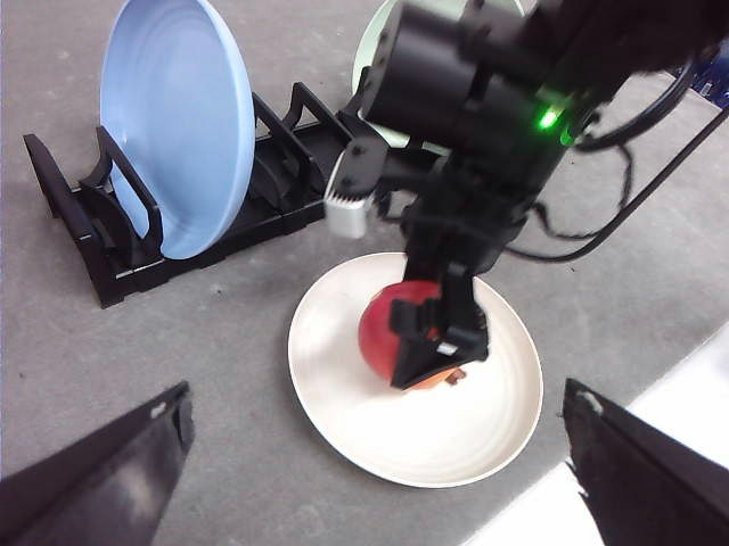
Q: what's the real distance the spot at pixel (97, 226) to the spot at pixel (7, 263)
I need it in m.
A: 0.071 m.
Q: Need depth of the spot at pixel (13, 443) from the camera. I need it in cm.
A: 33.0 cm.
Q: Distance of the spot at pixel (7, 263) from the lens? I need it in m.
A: 0.409 m.
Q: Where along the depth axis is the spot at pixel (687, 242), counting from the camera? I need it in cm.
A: 60.6 cm.
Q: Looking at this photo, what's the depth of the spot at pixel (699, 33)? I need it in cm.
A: 20.1 cm.
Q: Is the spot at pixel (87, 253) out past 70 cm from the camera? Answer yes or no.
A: No.
